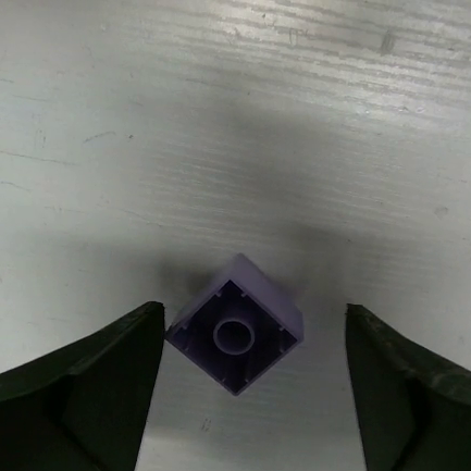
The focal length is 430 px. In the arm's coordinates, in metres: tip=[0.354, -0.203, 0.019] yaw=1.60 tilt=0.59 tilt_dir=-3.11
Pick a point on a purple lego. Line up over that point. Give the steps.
Purple lego: pixel (240, 325)
Where the gripper would land: (252, 313)
Offset right in the picture ~ -0.004 m
Offset up in the picture ~ -0.001 m
Picture right, in the arm's axes = (cos(yaw), sin(yaw)) = (cos(1.60), sin(1.60)) = (-0.029, 1.000)
Picture up, in the arm's axes = (-sin(yaw), cos(yaw)) = (-1.000, -0.029)
Move = offset right * picture right + offset up * picture up = -0.004 * (-0.029, 1.000) + (-0.001) * (-1.000, -0.029) = (0.001, -0.004) m
Target = tip + move = (0.354, -0.203) + (0.001, -0.004) = (0.355, -0.207) m
Length of the move = sqrt(0.001**2 + (-0.004)**2) = 0.004 m
Lined up to begin with (within 0.02 m)? 0.004 < 0.02, so yes
